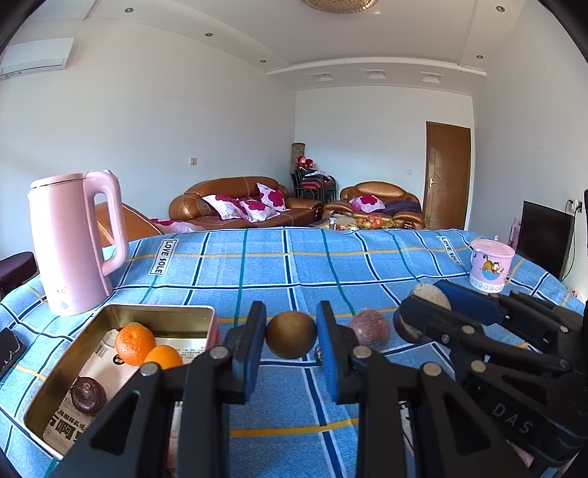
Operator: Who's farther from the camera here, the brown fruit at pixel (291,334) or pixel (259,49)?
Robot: Pixel (259,49), I'd say.
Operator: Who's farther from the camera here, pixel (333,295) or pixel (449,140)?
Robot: Pixel (449,140), I'd say.
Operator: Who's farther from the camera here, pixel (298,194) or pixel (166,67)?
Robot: Pixel (298,194), I'd say.
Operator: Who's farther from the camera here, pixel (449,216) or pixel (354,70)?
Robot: Pixel (449,216), I'd say.
